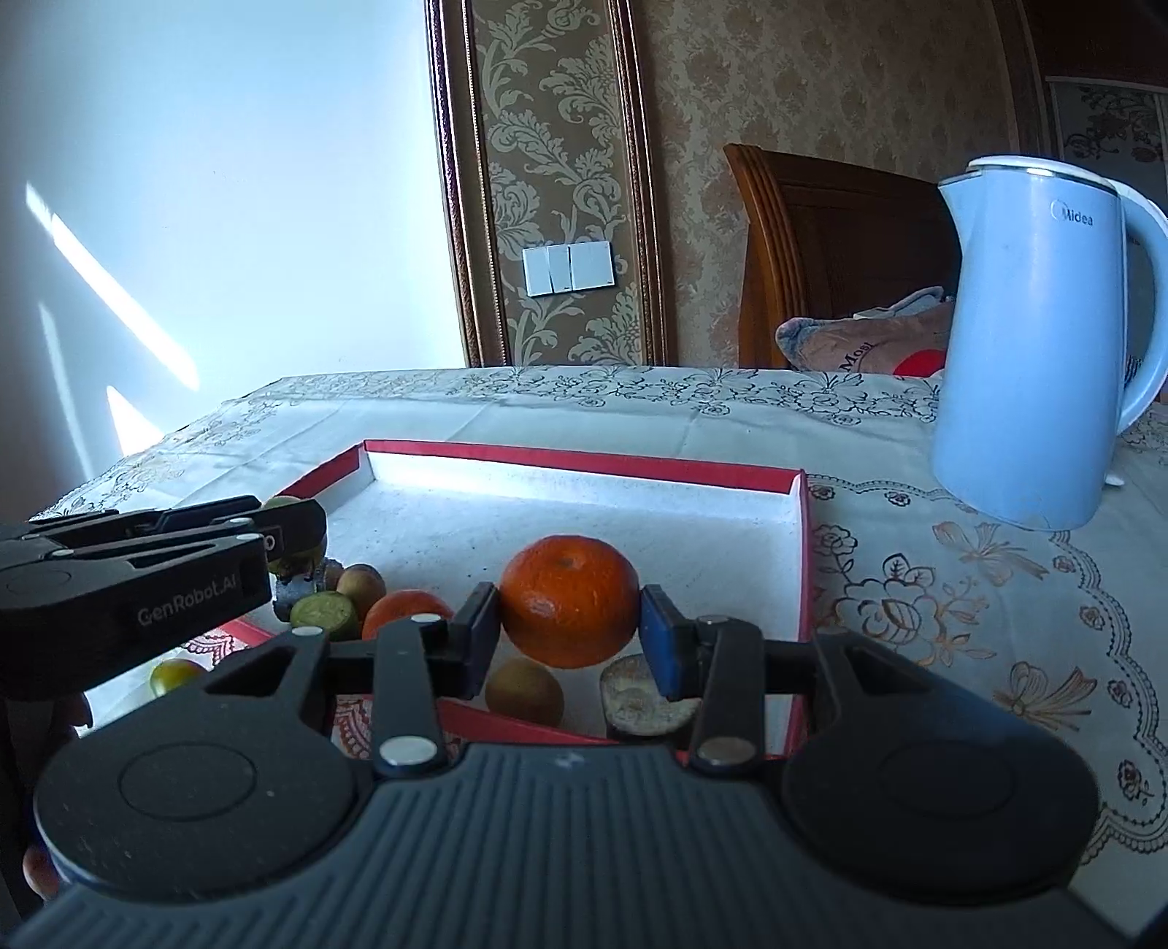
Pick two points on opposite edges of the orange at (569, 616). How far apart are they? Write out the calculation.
Real span ≈ 3.5 cm
Opposite edges: (569, 536), (569, 668)
Apparent span = 668 - 536 = 132 px
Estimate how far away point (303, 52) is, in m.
0.692
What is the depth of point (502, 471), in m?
0.360
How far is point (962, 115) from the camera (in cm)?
132.9
